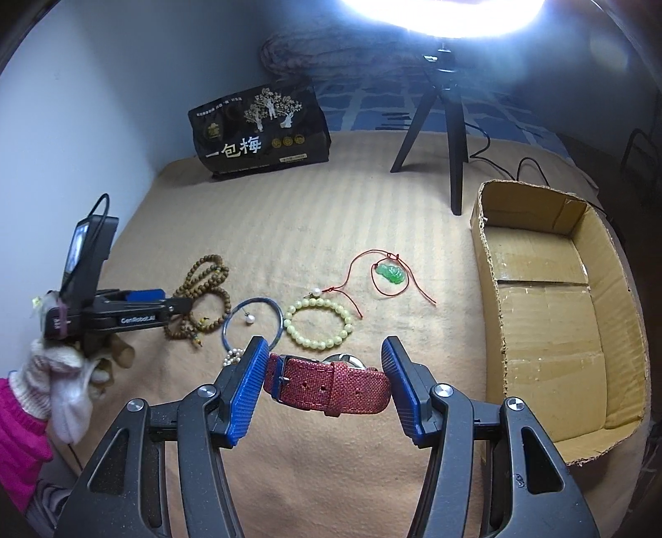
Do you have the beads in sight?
Yes
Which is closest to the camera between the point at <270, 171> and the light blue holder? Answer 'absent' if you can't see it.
absent
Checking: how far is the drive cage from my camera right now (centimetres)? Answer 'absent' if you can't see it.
absent
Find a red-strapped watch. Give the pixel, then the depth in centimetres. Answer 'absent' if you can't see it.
<331, 386>, 9.1cm
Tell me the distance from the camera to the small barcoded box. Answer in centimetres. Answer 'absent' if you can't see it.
absent
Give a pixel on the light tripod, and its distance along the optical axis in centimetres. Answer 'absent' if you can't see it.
<455, 131>, 24.2cm
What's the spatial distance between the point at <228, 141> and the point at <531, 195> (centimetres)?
Estimated: 45.7cm.
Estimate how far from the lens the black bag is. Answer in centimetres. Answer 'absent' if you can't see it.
Depth: 37.2cm.
